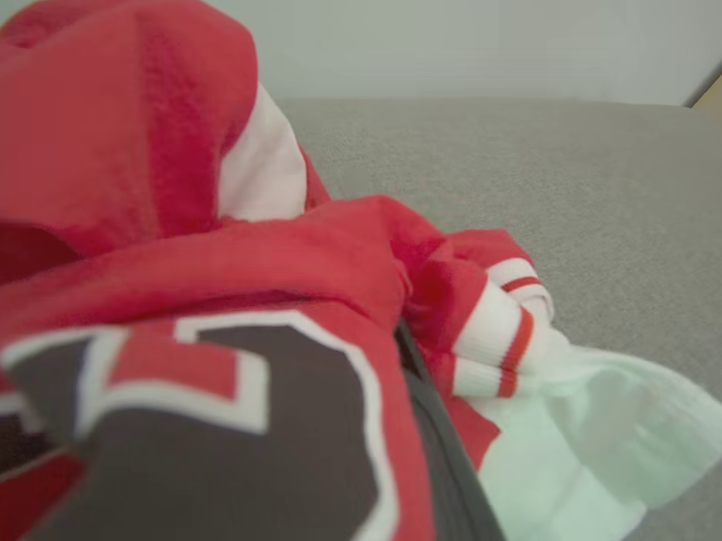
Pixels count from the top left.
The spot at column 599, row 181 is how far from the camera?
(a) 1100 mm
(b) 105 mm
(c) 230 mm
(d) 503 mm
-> c
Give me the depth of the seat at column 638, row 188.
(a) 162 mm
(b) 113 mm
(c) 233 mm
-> c
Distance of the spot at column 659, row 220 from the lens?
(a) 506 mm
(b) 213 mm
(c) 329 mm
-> b
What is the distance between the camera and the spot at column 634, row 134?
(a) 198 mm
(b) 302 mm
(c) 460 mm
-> b
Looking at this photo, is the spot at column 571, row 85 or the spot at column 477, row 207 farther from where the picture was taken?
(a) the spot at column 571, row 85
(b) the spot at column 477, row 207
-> a
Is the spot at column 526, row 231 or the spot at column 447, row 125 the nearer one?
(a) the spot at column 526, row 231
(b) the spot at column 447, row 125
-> a
